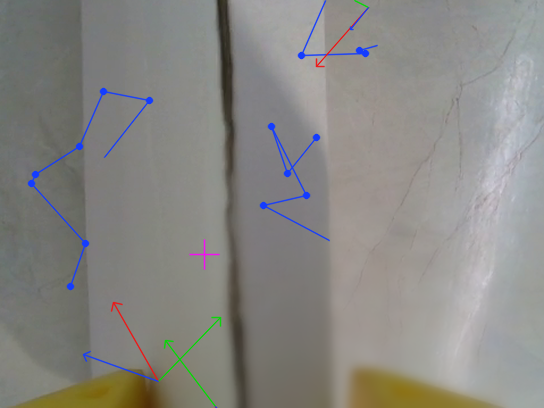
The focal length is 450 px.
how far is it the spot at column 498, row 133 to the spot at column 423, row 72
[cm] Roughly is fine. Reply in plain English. A string stretched from the spot at column 498, row 133 to the spot at column 423, row 72 would measure 4 cm.
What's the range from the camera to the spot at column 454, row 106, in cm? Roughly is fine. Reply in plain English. The camera's distance to the spot at column 454, row 106 comes out to 19 cm.
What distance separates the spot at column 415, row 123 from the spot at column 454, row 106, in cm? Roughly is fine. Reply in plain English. The Euclidean distance from the spot at column 415, row 123 to the spot at column 454, row 106 measures 2 cm.
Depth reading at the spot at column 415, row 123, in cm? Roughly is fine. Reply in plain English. The spot at column 415, row 123 sits 19 cm from the camera.
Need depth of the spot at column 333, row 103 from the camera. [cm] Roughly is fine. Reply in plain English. In camera coordinates, the spot at column 333, row 103 has a depth of 19 cm.
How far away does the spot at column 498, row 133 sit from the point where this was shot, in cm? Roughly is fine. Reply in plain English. Seen from the camera, the spot at column 498, row 133 lies at a depth of 19 cm.
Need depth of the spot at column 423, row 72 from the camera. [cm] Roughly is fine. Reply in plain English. From where the picture was taken, the spot at column 423, row 72 is about 19 cm away.
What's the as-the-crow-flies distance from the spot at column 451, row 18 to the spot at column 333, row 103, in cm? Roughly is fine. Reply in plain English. The distance separating the spot at column 451, row 18 and the spot at column 333, row 103 is roughly 6 cm.
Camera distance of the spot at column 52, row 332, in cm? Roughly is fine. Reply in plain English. The depth of the spot at column 52, row 332 is 19 cm.
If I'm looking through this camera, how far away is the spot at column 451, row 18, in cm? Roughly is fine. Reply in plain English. Seen from the camera, the spot at column 451, row 18 lies at a depth of 19 cm.
